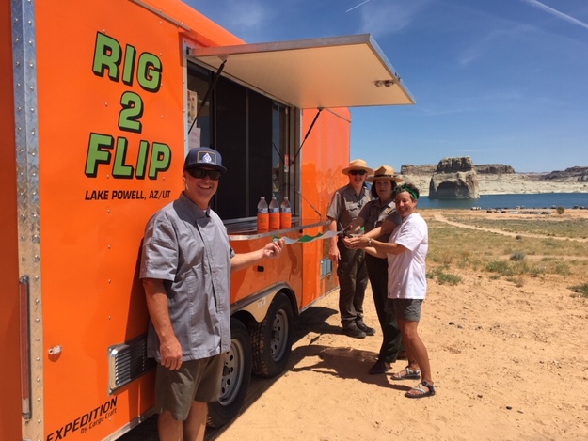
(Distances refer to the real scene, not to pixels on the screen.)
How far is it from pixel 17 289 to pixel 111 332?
57 centimetres

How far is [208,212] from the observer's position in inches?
105

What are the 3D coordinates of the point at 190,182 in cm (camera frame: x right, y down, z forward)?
(-60, -22, 256)

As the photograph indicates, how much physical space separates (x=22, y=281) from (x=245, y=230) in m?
2.29

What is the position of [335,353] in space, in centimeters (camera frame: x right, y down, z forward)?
(51, 163, 538)

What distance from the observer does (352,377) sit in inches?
184

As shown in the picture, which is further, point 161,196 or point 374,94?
point 374,94

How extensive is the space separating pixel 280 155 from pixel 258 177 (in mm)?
622

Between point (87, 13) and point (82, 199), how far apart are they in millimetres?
892

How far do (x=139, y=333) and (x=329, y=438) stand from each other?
74.8 inches

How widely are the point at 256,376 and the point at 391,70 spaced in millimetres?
3172

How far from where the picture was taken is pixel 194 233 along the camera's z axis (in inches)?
97.4

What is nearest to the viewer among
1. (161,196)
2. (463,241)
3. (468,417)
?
(161,196)

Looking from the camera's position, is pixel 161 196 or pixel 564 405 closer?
pixel 161 196

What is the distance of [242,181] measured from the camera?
443 centimetres

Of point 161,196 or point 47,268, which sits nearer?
point 47,268

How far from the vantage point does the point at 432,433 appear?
3633 millimetres

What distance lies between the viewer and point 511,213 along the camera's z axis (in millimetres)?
52515

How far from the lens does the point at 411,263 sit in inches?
159

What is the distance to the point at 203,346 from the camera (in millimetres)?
2508

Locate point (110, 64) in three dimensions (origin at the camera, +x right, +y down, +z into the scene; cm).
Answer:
(-94, -80, 224)

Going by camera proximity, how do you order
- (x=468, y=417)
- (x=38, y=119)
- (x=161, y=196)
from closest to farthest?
(x=38, y=119) < (x=161, y=196) < (x=468, y=417)

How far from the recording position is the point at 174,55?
2764 mm
